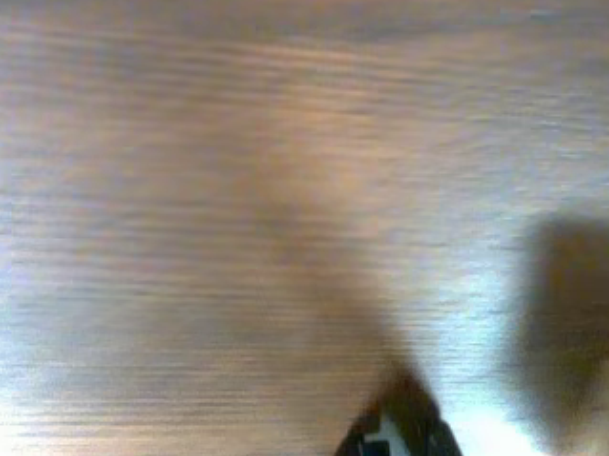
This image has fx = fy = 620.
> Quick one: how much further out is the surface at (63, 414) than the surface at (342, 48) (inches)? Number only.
0.8
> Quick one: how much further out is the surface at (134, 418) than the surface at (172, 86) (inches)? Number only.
0.8
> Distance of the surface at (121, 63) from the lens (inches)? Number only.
2.8
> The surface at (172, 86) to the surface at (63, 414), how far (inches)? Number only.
2.0
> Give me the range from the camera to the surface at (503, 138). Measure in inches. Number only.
2.9
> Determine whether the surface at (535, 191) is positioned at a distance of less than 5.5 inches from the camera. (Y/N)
Y
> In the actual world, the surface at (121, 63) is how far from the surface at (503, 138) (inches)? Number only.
1.8
